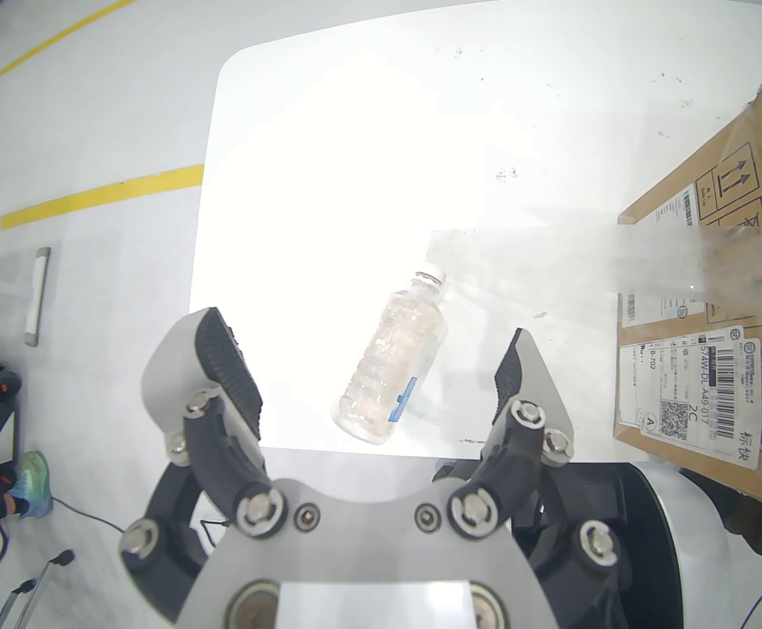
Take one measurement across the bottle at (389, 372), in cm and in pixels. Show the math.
True size ≈ 18.0 cm
Edge pixels: (358, 438), (440, 269)
Size in pixels = √((440 − 358)² + (438 − 269)²) = 188 px
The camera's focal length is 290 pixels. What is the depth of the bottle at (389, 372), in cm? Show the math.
Depth = focal length × true size / size in pixels = 290 × 18.0 / 188 = 27.8 cm
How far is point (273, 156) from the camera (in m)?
0.387
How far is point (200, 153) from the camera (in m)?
1.168
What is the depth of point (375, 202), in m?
0.351
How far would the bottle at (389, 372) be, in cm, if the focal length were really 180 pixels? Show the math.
Depth = focal length × true size / size in pixels = 180 × 18.0 / 188 = 17.2 cm
